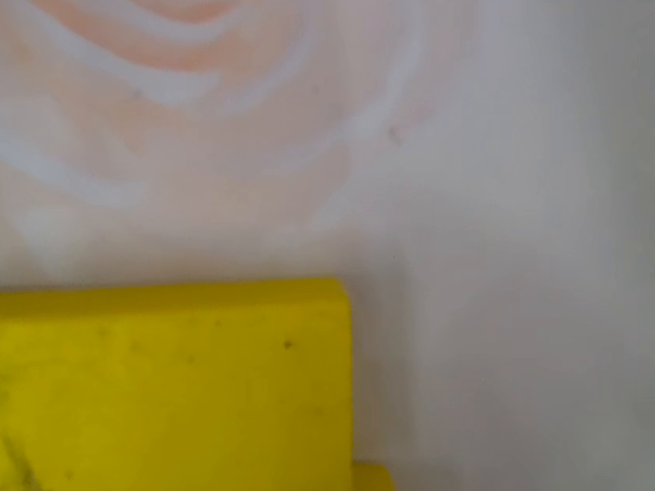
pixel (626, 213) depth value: 3.5in.
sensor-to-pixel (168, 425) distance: 2.7in.
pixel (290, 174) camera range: 3.3in.
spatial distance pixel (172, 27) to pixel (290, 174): 1.0in.
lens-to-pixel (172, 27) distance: 3.1in.
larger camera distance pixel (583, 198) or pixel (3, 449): Pixel (583, 198).
